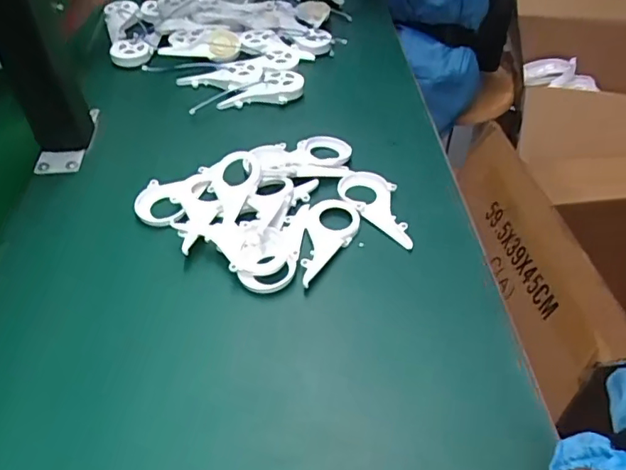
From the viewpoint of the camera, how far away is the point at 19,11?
1.369 feet

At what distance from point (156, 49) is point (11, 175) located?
22.6 cm

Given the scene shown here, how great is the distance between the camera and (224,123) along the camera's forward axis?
1.865 ft

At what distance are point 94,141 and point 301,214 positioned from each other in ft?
0.776

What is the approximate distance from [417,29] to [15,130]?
71.0cm

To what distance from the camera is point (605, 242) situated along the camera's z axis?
1015 millimetres

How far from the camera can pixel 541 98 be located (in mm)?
1201

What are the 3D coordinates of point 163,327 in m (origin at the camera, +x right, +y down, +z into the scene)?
(-0.121, 0.075, 0.436)

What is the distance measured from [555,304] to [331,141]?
32.3cm

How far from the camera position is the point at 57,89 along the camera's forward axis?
0.472 meters

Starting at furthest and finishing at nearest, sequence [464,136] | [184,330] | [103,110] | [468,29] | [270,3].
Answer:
[464,136] → [468,29] → [270,3] → [103,110] → [184,330]

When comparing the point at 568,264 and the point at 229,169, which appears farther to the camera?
the point at 568,264

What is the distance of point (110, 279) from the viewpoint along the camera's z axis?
1.424ft

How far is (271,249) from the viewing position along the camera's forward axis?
0.424 metres

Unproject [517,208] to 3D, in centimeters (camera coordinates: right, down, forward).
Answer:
(26.2, -3.4, 67.7)

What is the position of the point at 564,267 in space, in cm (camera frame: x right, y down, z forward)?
(27.5, 3.6, 57.6)

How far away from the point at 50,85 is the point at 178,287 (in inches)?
8.31

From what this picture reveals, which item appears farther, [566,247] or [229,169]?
[566,247]

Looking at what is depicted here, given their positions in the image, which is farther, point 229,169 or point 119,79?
point 119,79

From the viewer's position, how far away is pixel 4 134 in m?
0.536

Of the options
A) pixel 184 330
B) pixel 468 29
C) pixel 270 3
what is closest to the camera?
pixel 184 330

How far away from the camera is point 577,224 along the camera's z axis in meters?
0.951

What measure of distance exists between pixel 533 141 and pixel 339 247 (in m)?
0.987
